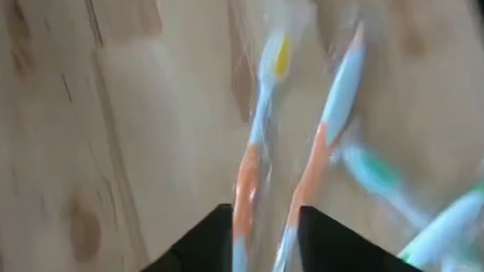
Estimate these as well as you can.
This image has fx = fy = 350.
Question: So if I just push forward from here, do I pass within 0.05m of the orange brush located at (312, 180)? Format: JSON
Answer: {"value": true}

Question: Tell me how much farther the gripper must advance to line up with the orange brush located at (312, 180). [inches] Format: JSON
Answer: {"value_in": 3}

